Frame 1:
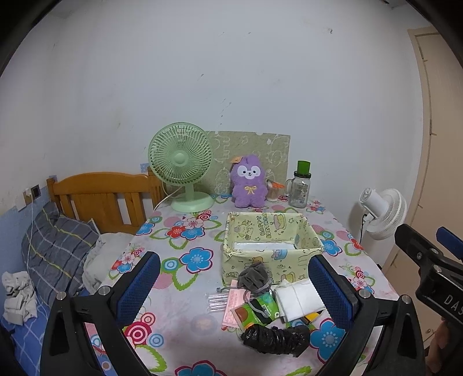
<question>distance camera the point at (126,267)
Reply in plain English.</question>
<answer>From where the picture was taken, the point at (126,267) is about 0.360 m away.</answer>
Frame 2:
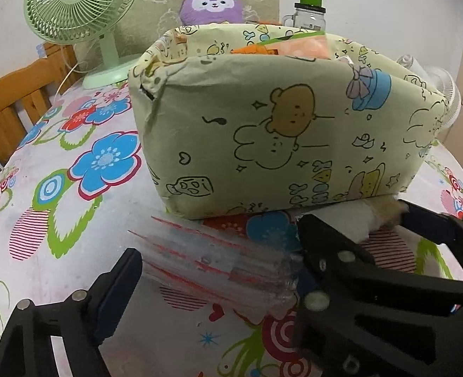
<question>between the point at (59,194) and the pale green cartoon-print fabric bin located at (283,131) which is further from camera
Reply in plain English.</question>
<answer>Between the point at (59,194) and the pale green cartoon-print fabric bin located at (283,131), the object deeper in the scene is the point at (59,194).</answer>
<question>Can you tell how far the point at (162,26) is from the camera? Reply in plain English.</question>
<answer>The point at (162,26) has a depth from the camera of 0.410 m.</answer>
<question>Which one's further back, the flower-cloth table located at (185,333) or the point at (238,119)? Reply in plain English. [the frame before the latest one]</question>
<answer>For the flower-cloth table located at (185,333) versus the point at (238,119), the deeper object is the point at (238,119).</answer>
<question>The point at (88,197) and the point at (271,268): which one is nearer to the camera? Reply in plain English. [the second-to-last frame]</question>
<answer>Between the point at (88,197) and the point at (271,268), the one closer to the camera is the point at (271,268).</answer>
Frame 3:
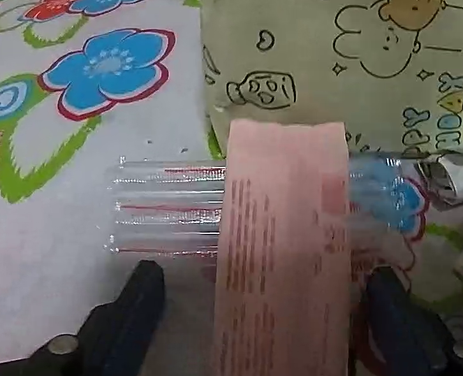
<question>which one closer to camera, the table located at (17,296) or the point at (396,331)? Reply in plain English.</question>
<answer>Measured from the camera, the closer of the table located at (17,296) and the point at (396,331) is the point at (396,331).</answer>
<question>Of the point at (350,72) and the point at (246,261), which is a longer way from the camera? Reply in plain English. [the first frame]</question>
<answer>Checking the point at (350,72) against the point at (246,261), the farther from the camera turns out to be the point at (350,72).</answer>
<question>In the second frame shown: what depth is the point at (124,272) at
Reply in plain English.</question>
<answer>The distance from the camera to the point at (124,272) comes out to 0.081 m.</answer>
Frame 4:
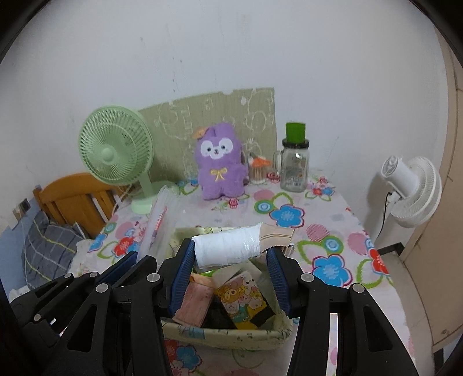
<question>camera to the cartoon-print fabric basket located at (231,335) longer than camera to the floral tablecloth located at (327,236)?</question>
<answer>no</answer>
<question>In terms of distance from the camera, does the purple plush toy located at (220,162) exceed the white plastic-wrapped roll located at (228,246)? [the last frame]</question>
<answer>yes</answer>
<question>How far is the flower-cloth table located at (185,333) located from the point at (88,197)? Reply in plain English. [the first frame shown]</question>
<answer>Measured point to point, the flower-cloth table located at (185,333) and the point at (88,197) are 0.940 m apart.</answer>
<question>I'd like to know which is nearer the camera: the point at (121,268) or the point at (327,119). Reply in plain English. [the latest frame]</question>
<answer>Measured from the camera, the closer of the point at (121,268) and the point at (327,119) is the point at (121,268).</answer>
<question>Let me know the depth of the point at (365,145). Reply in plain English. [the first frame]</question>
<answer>The camera is separated from the point at (365,145) by 0.713 m.</answer>
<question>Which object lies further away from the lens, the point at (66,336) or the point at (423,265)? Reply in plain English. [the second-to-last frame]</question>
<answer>Seen from the camera, of the point at (66,336) and the point at (423,265) the further one is the point at (423,265).</answer>
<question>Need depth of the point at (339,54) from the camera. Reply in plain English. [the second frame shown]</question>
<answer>The depth of the point at (339,54) is 0.186 m.</answer>
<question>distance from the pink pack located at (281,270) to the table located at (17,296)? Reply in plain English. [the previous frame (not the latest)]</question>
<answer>The vector from the pink pack located at (281,270) to the table located at (17,296) has a length of 0.094 m.</answer>
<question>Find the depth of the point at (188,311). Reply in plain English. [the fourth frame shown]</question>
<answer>The point at (188,311) is at a depth of 0.190 m.</answer>
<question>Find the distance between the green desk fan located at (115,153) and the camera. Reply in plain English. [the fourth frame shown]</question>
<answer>The green desk fan located at (115,153) sits 0.334 m from the camera.</answer>
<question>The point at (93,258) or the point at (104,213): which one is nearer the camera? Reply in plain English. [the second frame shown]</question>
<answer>The point at (93,258) and the point at (104,213) differ in depth, and the closer of them is the point at (93,258).</answer>
